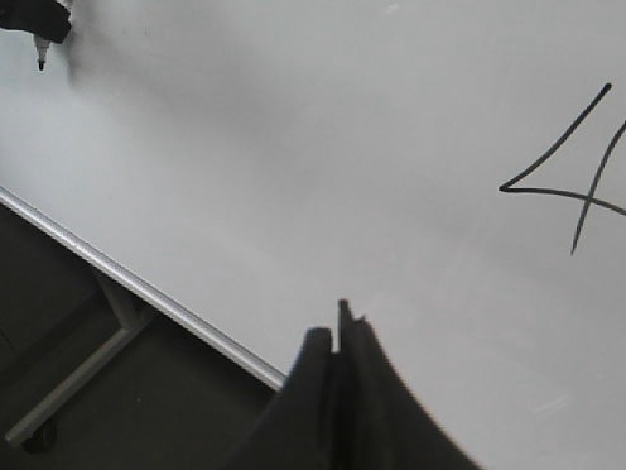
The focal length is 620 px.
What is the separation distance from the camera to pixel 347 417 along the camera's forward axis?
9.0cm

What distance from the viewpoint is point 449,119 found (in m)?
0.398

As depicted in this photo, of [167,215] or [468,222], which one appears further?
[167,215]

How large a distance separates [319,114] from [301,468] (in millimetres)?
397

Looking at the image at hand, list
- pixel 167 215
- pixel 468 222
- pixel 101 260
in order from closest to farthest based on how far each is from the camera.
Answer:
pixel 468 222 → pixel 167 215 → pixel 101 260

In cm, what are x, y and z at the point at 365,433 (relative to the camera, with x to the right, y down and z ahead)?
(0.7, 2.5, 7.9)

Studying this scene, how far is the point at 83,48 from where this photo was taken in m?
0.577

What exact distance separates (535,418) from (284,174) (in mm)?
245

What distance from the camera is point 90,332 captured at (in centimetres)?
134.6

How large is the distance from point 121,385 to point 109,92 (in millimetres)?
874

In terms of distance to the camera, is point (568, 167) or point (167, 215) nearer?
point (568, 167)

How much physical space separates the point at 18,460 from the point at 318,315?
0.991m

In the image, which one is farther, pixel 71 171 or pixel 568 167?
pixel 71 171

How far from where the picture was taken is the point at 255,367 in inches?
20.87

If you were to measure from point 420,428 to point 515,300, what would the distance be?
1.114 ft

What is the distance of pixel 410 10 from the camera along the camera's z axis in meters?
0.398

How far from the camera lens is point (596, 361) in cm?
37.7

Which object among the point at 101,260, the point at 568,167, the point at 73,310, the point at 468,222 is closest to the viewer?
the point at 568,167

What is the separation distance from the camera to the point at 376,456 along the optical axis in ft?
0.242

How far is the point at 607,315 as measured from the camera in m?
0.368

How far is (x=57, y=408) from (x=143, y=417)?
0.544 feet

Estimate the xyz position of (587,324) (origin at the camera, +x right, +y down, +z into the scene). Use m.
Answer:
(0.165, 0.053, 0.376)

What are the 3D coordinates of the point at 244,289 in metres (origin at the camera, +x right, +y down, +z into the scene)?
(-0.058, 0.046, 0.526)
